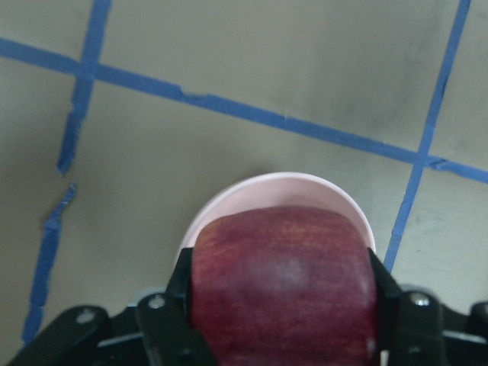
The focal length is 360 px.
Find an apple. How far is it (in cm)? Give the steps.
Location: (284, 290)
Endpoints: (191, 286), (374, 286)
Apparent span = 374 - 191 = 183 px
Actual span ~ 6.2 cm
Distance from the camera = focal length * actual span / apparent span = 360 * 6.2 / 183 = 12.2 cm
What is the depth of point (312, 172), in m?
0.25
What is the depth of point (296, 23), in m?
0.23
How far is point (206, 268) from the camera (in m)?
0.12
